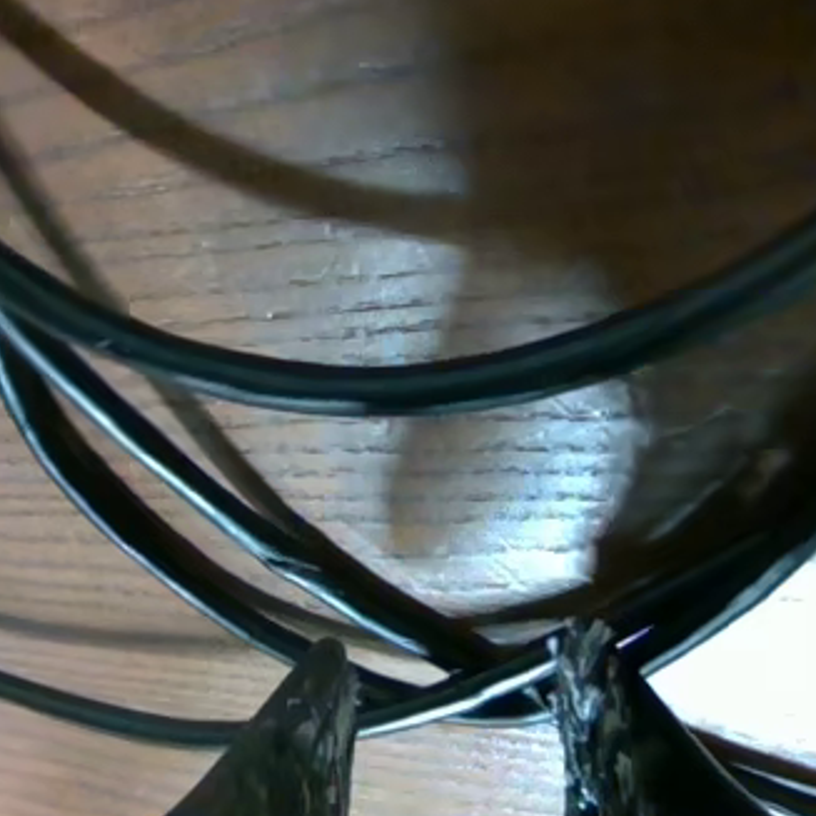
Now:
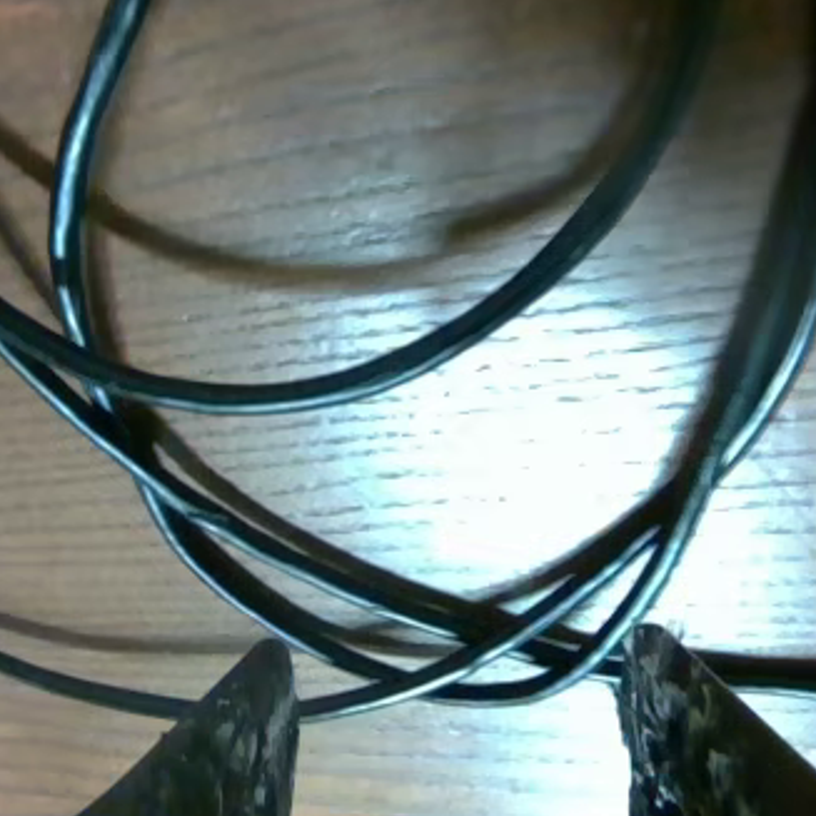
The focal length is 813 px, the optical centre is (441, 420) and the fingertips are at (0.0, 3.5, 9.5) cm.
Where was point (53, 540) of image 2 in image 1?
[84, 571]
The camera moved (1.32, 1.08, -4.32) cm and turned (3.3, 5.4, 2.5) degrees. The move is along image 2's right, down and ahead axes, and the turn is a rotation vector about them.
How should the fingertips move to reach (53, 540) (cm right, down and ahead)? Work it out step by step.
Match in image 1: (84, 571)
Lens distortion: small
With the camera's turn undone = (84, 571) rotated by (-3.3, -5.4, -2.5) degrees = (-9, 647)
Disparity in y = 647 − 540 = 107 px
Pixels from centre = 647 − 420 = 227 px
Depth = (focal length × move down − pixels from centre × move ahead) / disparity = (813 × 1.08 − 227 × (-4.32)) / 107 = (878.04 − (-980.64)) / 107 = 1858.68 / 107 = 17.4 cm
Right of the camera = (x − centre x) × depth / focal length = (53 − 441) × 17.4 / 813 = -8.3 cm
Down from the camera = (y − centre y) × depth / focal length = (540 − 420) × 17.4 / 813 = 2.6 cm
Offset = (right, down, depth) − fingertips = (-8.3, 2.6, 17.4) − (0.0, 3.5, 9.5) = (-8.3, -0.9, 7.9) cm
Would closing now pinch that exact spot? no
